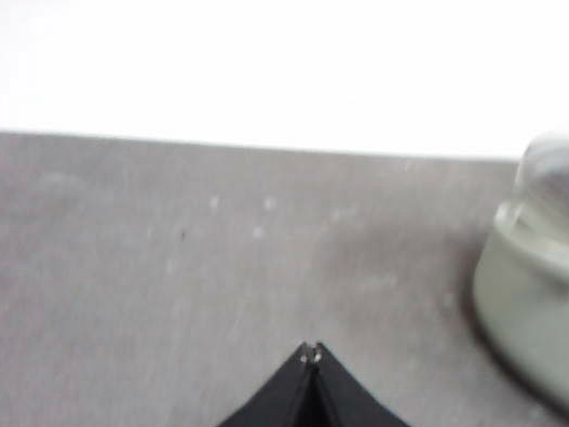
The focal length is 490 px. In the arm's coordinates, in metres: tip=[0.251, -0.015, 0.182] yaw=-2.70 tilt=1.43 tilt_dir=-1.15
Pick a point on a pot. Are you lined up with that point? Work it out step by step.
Pot: pixel (563, 325)
Going straight down, the gripper lands: below the image
Offset right in the image ≈ 0.172 m
Offset up in the image ≈ 0.150 m
Image right, in the arm's axes = (cos(yaw), sin(yaw)) = (cos(-2.70), sin(-2.70)) = (-0.904, -0.427)
Image up, in the arm's axes = (-sin(yaw), cos(yaw)) = (0.427, -0.904)
Move = offset right × image right + offset up × image up = 0.172 × (-0.904, -0.427) + 0.150 × (0.427, -0.904) = (-0.091, -0.209) m
Target = tip + move = (0.251, -0.015) + (-0.091, -0.209) = (0.160, -0.224) m
Distance to move = √((-0.091)² + (-0.209)²) = 0.228 m
Lined up (within 0.02 m)? 0.228 ≥ 0.02, so no
